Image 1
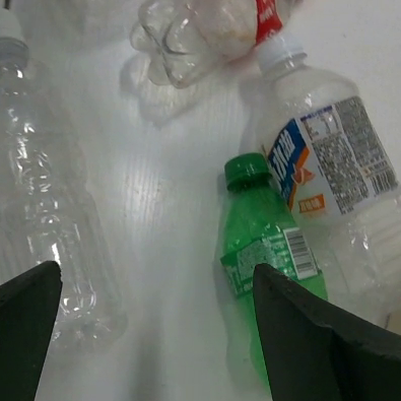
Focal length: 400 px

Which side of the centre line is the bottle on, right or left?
left
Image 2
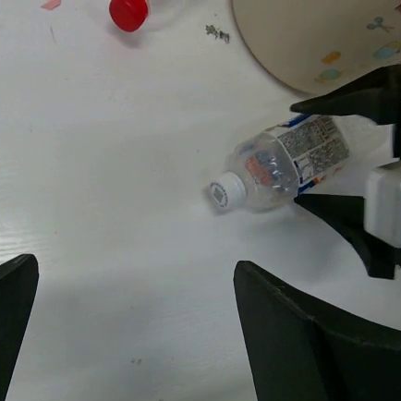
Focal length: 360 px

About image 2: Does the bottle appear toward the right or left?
right
